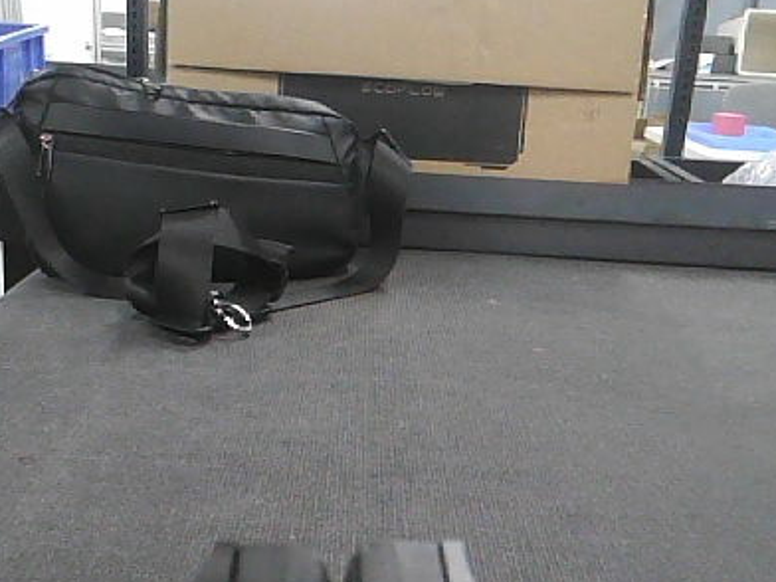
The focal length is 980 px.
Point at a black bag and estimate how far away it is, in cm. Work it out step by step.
Location: (155, 194)
Edges: (1, 179), (398, 240)
Apparent size = sqrt((398 - 1)^2 + (240 - 179)^2) = 402 px
Actual size: about 32.0 cm
Depth = focal length * actual size / apparent size = 980 * 32.0 / 402 = 78.0 cm
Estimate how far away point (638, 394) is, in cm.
61.5
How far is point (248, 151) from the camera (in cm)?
79.1
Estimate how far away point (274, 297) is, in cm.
71.7
